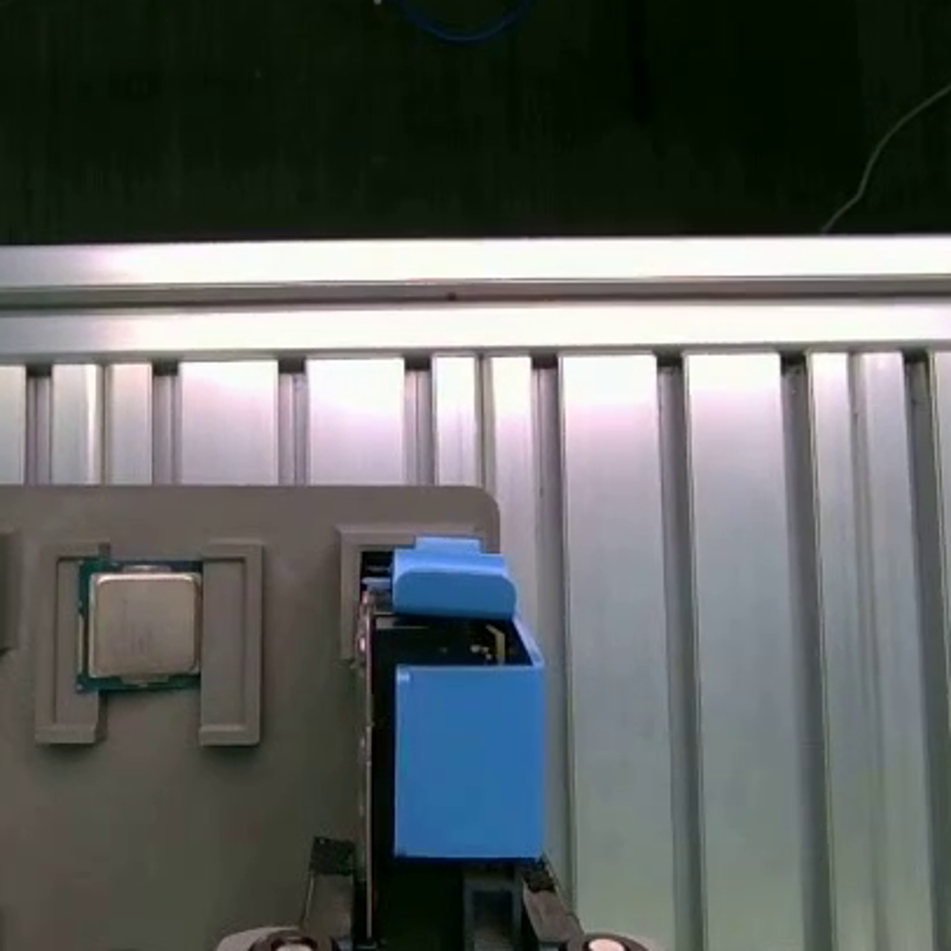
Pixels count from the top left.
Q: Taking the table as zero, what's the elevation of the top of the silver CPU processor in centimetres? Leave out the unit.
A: 1.9
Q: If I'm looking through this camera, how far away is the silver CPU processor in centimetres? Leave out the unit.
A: 26.7
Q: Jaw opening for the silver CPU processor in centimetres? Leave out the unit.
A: 3.0
